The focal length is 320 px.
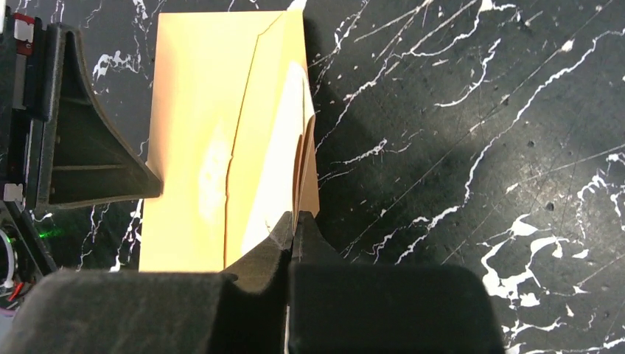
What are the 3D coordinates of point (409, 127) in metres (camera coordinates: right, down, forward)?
(0.051, -0.028, 0.169)

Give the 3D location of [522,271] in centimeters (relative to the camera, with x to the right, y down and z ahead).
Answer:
(9.9, 4.3, 15.0)

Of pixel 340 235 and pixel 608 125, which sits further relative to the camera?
pixel 340 235

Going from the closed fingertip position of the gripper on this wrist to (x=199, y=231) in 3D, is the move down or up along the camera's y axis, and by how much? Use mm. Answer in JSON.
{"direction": "down", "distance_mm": 20}

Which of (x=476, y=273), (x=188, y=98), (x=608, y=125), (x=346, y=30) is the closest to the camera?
(x=608, y=125)

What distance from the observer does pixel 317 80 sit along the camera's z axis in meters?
0.191

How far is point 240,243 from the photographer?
8.60 inches

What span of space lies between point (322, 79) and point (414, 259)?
0.115m

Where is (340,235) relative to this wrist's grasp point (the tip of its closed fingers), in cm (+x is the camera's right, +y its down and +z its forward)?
(2.4, 1.5, 4.1)

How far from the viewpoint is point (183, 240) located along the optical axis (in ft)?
0.795

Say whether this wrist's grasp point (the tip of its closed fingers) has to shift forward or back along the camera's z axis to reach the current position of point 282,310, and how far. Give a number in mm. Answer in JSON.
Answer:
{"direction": "back", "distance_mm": 89}

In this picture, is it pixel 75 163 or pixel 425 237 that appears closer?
pixel 425 237

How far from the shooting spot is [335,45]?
0.185 metres

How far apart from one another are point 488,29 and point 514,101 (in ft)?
0.121

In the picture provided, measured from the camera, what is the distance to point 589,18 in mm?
135

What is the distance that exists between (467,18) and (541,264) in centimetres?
12.2

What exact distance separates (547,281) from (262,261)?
0.455 ft

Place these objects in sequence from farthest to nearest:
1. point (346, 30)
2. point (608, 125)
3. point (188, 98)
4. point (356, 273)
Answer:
point (188, 98) → point (346, 30) → point (608, 125) → point (356, 273)

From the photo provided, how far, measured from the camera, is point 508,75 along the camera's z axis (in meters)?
0.148

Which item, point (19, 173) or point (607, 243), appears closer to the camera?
point (607, 243)

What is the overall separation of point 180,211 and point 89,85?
0.335 ft

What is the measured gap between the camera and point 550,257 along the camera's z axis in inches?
5.71

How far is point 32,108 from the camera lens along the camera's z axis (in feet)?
0.544

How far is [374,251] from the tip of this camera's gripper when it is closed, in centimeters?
5.8

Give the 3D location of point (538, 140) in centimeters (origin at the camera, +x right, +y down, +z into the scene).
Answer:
(10.3, -1.8, 14.5)

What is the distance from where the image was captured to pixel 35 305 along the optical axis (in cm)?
3.1

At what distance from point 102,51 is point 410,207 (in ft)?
0.963
